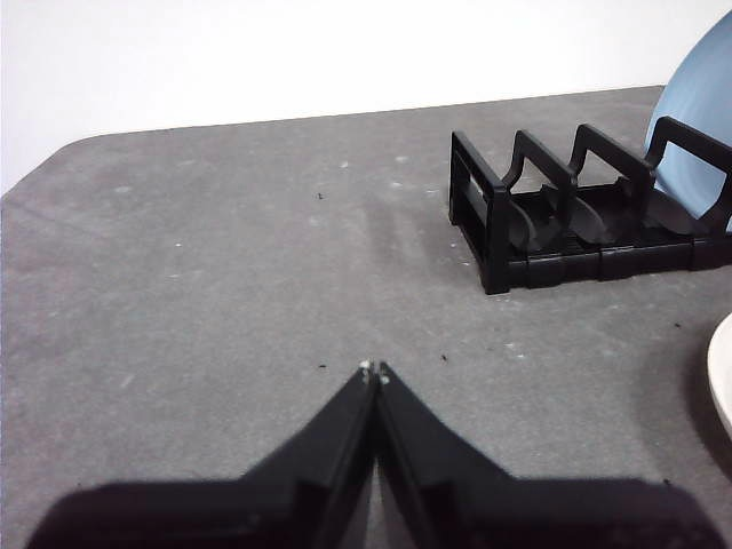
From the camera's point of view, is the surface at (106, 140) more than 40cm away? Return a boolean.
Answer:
true
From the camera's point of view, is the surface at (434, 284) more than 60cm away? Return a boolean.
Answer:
false
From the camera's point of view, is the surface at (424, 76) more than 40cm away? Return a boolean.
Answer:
true
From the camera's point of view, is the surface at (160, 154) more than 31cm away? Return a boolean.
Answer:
true
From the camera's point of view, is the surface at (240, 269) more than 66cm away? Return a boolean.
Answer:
false
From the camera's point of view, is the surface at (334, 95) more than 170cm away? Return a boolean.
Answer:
false
